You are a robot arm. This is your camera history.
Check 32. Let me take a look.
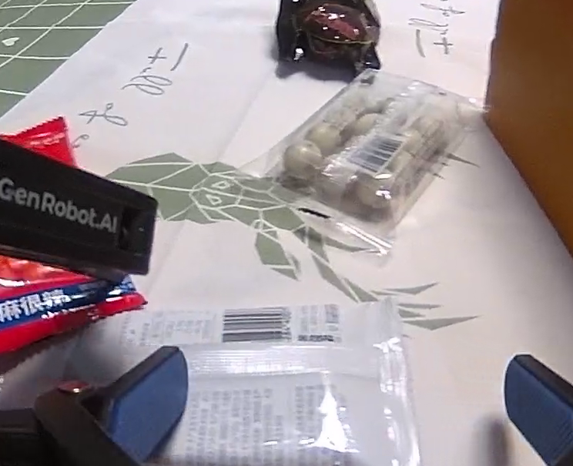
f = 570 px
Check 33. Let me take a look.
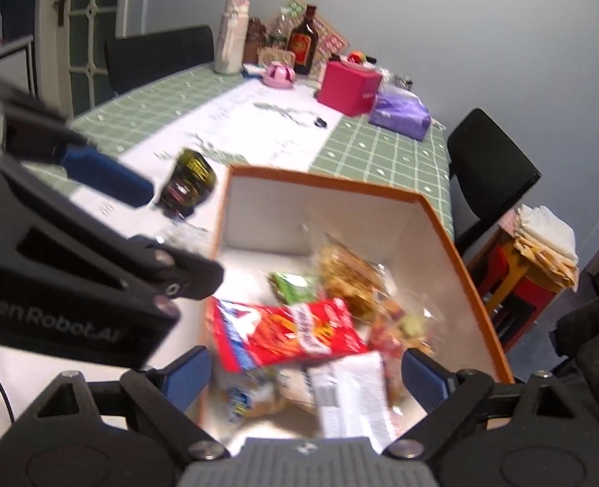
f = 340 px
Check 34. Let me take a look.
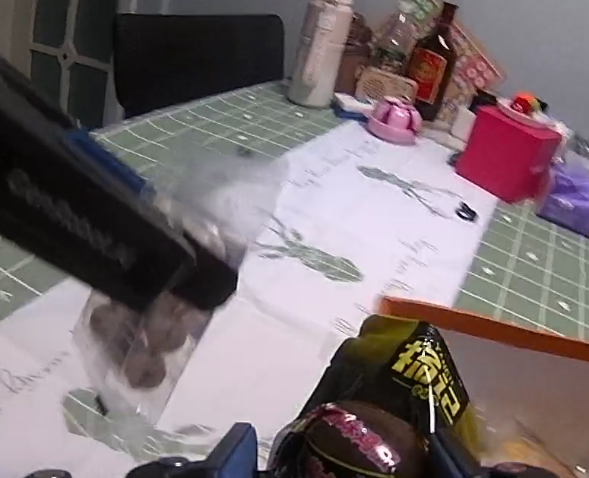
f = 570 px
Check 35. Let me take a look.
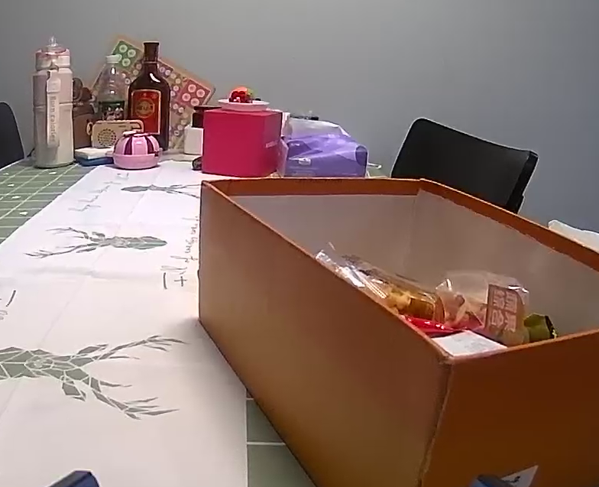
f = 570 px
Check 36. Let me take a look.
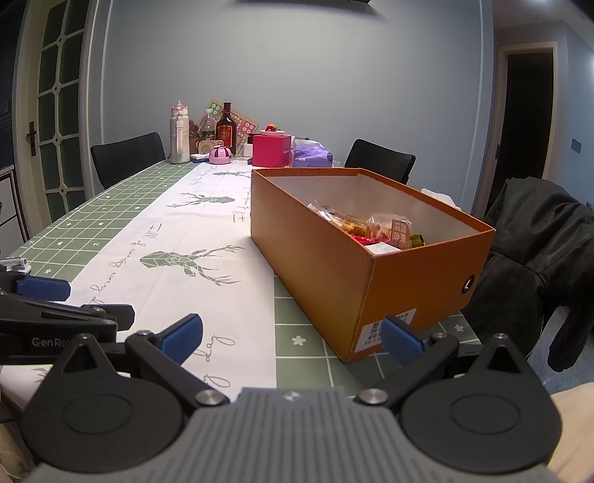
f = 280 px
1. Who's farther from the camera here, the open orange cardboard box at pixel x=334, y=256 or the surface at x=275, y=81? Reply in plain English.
The surface at x=275, y=81.
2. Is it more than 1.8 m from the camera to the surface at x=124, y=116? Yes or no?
no
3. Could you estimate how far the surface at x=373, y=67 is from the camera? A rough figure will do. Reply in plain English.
It's 1.06 m away.
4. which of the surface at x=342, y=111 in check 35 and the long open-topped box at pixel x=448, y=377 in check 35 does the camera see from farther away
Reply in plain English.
The surface at x=342, y=111 in check 35 is more distant.
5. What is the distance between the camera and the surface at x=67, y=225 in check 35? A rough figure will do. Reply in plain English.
Depth: 0.68 m.
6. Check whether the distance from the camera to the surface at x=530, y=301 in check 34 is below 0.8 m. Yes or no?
yes
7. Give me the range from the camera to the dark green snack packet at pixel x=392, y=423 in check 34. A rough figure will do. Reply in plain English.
Maybe 0.13 m.
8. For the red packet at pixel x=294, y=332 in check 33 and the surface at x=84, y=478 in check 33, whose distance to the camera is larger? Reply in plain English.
Looks like the red packet at pixel x=294, y=332 in check 33.
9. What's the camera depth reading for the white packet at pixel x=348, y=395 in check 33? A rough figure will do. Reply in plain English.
Approximately 0.23 m.
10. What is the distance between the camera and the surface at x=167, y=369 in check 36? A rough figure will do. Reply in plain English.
It's about 0.07 m away.
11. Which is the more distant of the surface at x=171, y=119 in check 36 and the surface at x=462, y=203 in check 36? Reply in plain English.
The farther one is the surface at x=462, y=203 in check 36.
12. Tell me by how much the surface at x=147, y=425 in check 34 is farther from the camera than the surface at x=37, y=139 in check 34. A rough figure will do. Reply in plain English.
Around 0.26 m deeper.
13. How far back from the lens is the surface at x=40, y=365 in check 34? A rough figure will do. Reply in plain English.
0.37 m.
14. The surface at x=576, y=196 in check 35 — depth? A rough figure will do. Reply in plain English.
About 1.39 m.
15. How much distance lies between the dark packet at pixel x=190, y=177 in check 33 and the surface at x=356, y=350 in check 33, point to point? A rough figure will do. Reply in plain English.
Straight line: 0.30 m.
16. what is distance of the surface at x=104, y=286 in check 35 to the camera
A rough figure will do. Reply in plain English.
Estimated at 0.51 m.
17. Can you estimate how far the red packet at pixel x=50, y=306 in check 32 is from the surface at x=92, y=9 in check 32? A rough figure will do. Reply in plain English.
It's about 0.31 m.
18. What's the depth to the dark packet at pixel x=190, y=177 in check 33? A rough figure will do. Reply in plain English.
Roughly 0.43 m.
